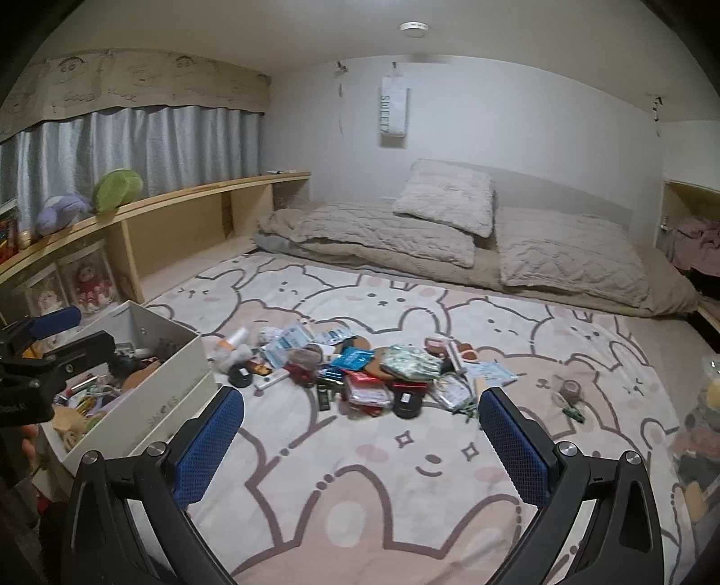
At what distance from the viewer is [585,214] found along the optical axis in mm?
881

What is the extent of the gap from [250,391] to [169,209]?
88.0 centimetres

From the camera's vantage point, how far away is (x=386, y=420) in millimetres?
410

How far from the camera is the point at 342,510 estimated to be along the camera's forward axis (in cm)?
27.0

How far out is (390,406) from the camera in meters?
0.434

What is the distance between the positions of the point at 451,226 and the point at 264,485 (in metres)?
0.995

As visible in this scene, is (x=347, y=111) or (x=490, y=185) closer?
(x=490, y=185)

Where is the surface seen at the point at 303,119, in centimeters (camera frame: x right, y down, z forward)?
(-31.5, -101.4, 120.5)

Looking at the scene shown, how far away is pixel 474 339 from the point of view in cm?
60.4

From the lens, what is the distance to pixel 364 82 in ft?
3.347

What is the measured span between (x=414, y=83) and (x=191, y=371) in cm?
138.8

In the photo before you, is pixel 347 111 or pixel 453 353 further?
pixel 347 111

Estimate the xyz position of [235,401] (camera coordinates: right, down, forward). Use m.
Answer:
(-0.051, 0.036, 0.098)

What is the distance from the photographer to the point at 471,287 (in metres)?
0.871

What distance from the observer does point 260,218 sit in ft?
3.527

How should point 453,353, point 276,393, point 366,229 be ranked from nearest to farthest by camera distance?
point 276,393 → point 453,353 → point 366,229

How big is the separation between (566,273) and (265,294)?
983mm
